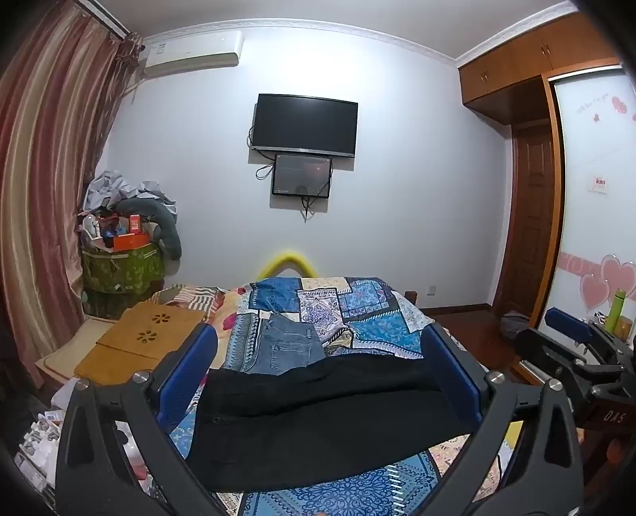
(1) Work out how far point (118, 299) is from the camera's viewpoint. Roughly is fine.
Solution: 127 cm
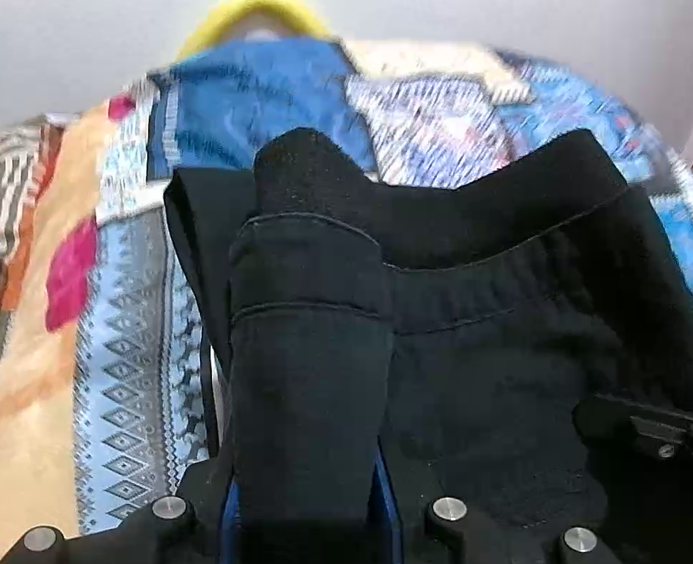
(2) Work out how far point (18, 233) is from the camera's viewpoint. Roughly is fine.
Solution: 41 cm
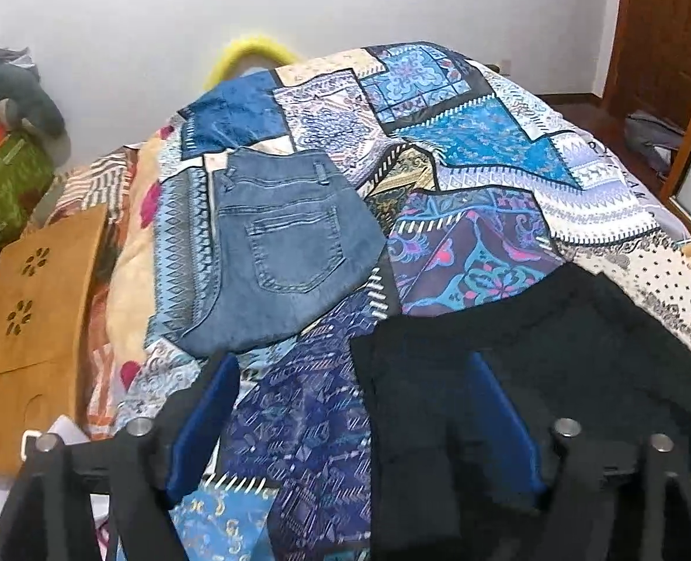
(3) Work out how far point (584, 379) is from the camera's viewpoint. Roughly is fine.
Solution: 20 cm
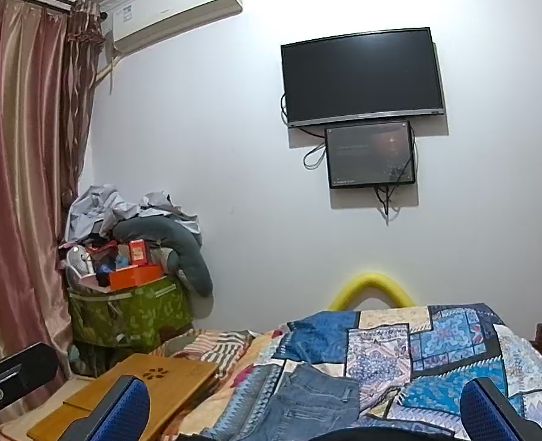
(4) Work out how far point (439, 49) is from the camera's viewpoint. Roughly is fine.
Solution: 154 cm
